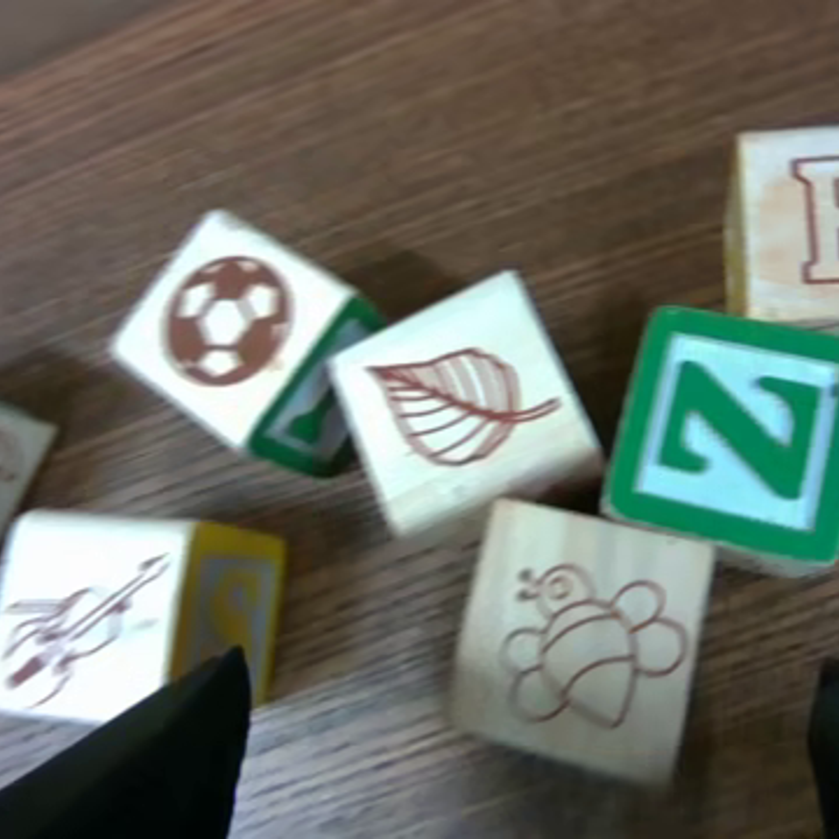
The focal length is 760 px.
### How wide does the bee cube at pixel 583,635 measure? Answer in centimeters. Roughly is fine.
Around 3 cm across.

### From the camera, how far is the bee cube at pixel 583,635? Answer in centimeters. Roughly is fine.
10 cm.

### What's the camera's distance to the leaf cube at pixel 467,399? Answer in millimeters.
111 mm or so.

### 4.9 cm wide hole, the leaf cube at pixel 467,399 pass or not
Yep.

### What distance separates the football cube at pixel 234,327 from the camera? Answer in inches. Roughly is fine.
Looks like 5 in.

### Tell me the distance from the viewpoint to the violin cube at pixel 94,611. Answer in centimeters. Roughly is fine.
Close to 11 cm.

